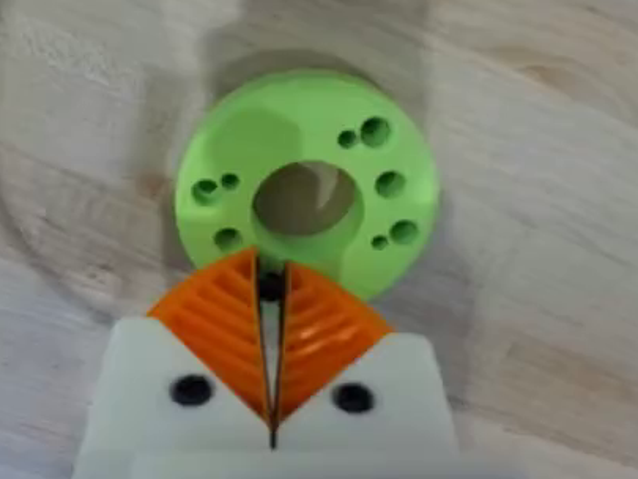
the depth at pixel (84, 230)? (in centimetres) approx. 21.1 cm
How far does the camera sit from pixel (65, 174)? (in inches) approx. 7.9 in
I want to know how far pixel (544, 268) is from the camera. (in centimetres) approx. 24.2 cm
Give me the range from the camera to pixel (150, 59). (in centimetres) approx. 18.6 cm
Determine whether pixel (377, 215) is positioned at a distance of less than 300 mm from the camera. yes
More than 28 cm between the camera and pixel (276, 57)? no
